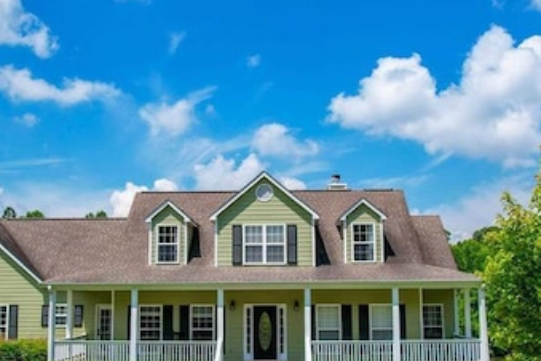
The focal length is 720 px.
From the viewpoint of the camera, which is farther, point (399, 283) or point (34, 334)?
point (34, 334)

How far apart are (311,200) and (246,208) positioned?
4309mm

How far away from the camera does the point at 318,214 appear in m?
26.9

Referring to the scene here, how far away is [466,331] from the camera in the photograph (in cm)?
2512

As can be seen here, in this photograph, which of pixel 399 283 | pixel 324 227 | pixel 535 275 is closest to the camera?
pixel 535 275

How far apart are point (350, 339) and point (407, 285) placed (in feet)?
11.3

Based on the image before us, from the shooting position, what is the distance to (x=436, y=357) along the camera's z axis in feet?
74.4

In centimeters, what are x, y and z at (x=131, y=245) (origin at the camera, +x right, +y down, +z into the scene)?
(-546, 255, 2770)

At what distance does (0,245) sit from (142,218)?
5.81 meters

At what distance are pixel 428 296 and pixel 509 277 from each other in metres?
15.1

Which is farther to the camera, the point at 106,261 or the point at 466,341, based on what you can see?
the point at 106,261

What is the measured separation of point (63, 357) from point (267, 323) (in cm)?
725

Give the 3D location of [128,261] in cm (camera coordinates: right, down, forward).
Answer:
(-545, 309, 2698)

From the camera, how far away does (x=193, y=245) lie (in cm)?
2657

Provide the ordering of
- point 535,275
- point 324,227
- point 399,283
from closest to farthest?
point 535,275 < point 399,283 < point 324,227

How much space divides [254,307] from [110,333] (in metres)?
5.55

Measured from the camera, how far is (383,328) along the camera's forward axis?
25040 millimetres

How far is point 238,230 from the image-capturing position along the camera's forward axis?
83.4 ft

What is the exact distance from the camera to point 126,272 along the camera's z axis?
24.4 metres

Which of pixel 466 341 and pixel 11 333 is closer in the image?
pixel 466 341

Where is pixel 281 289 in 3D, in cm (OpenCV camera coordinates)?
(38, 386, 2516)

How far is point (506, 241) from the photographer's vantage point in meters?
11.4

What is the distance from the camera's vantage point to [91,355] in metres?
23.1
